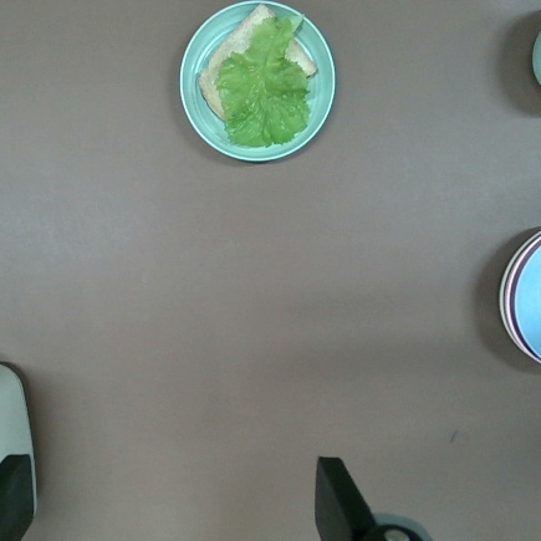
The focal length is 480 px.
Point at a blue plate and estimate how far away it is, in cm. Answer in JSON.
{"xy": [218, 27], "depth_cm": 62.8}
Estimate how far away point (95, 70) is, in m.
0.64
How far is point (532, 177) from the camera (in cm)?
65.2
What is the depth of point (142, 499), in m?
0.70
